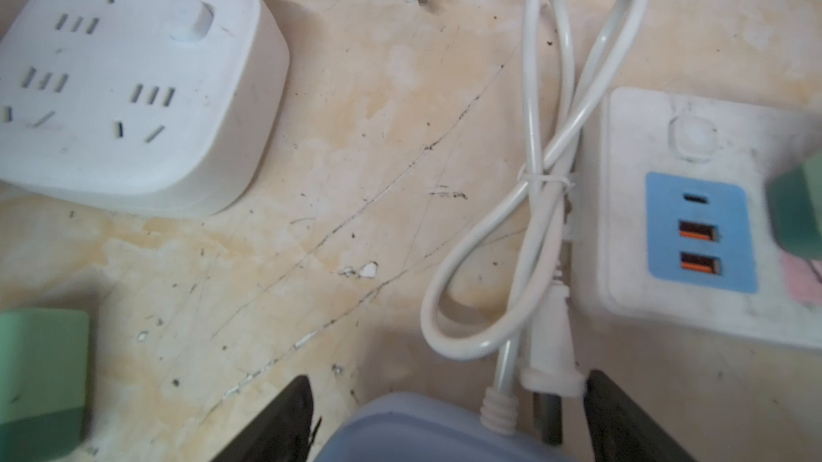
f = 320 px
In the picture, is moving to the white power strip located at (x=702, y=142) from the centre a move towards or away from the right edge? towards
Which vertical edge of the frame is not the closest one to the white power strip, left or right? left
